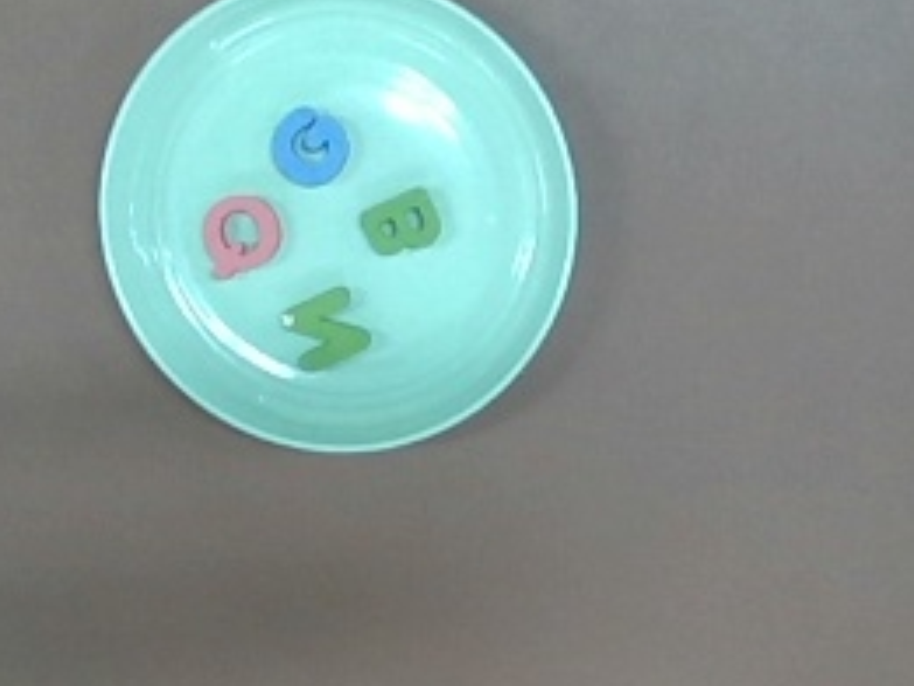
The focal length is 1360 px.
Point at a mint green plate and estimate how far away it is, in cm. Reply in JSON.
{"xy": [337, 190], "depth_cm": 58.1}
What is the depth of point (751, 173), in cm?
58.2
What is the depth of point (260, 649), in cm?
62.8
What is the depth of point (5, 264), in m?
0.592
